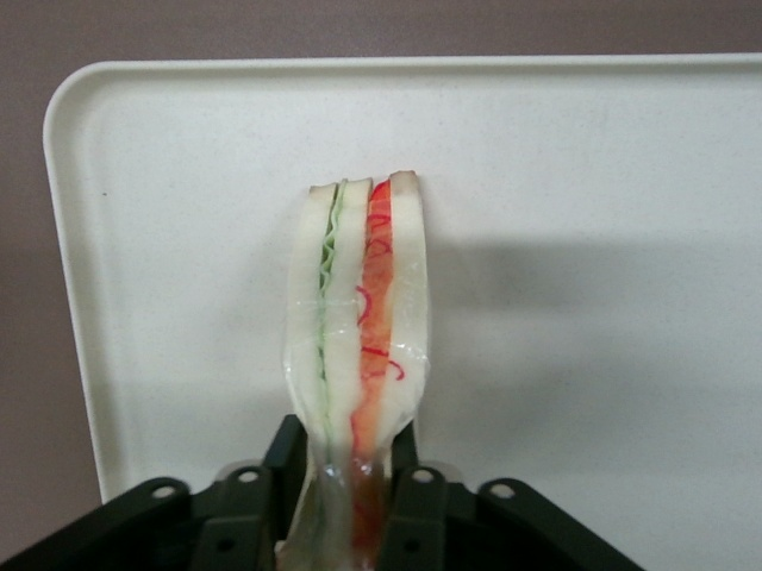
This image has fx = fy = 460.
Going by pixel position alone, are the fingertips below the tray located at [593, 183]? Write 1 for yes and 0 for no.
1
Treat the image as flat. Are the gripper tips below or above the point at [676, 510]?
above
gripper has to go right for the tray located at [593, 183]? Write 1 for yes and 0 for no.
1
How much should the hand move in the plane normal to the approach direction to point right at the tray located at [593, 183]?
right: 4.0 inches, up: 3.6 inches
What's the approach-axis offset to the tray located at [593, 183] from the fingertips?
1.8 inches
